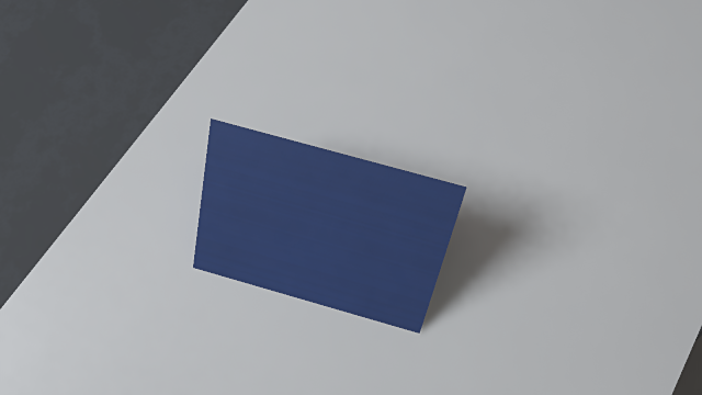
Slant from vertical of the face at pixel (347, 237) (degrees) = 49
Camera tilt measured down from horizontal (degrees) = 72
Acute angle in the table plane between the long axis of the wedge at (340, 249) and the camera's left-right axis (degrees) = 16
